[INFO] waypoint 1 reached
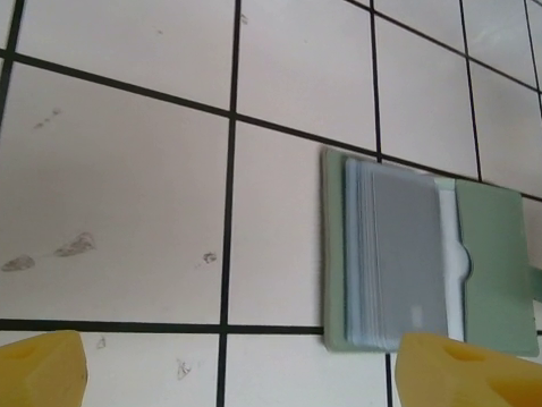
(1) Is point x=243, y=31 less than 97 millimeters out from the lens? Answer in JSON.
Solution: {"estimate": false}
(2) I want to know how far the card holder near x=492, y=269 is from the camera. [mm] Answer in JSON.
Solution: {"estimate_mm": 292}
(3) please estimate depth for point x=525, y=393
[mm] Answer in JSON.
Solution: {"estimate_mm": 76}
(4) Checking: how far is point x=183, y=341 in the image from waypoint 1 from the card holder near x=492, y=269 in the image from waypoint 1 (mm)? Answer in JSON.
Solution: {"estimate_mm": 206}
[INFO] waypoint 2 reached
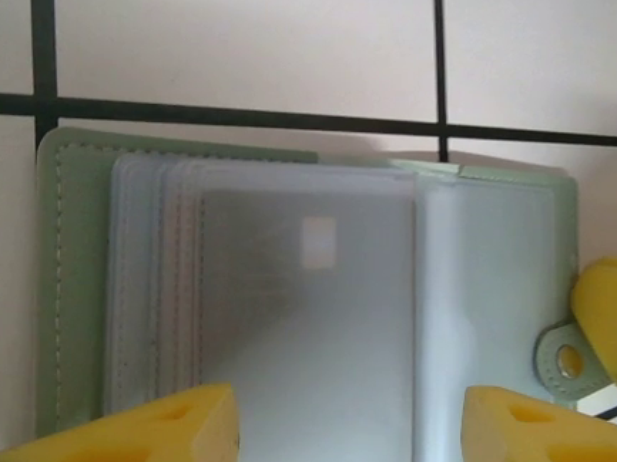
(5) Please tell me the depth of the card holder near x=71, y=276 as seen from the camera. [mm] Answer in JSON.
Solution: {"estimate_mm": 107}
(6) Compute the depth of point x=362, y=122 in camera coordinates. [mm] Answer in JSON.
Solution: {"estimate_mm": 141}
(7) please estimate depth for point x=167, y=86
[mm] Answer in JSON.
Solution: {"estimate_mm": 115}
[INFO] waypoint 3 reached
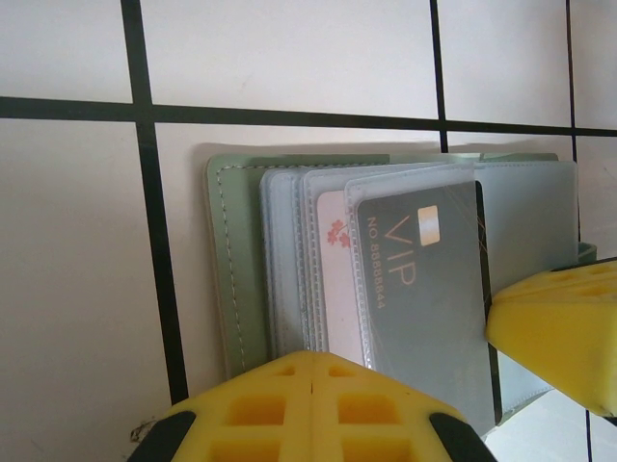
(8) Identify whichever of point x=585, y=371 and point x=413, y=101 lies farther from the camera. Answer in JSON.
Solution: {"estimate": "point x=413, y=101"}
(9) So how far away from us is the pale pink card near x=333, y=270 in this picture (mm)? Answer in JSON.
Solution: {"estimate_mm": 94}
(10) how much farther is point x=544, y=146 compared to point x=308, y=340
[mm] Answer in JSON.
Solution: {"estimate_mm": 78}
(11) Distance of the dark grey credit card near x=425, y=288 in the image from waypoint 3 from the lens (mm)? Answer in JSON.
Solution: {"estimate_mm": 111}
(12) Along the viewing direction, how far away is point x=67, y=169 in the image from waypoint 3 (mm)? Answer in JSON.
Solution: {"estimate_mm": 75}
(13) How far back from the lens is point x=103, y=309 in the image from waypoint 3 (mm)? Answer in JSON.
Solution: {"estimate_mm": 79}
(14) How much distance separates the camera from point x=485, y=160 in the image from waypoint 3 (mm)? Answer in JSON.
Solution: {"estimate_mm": 148}
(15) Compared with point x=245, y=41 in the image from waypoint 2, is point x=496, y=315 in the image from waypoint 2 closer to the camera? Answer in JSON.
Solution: {"estimate": false}
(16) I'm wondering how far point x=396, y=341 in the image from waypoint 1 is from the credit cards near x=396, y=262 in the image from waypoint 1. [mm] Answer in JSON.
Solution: {"estimate_mm": 41}
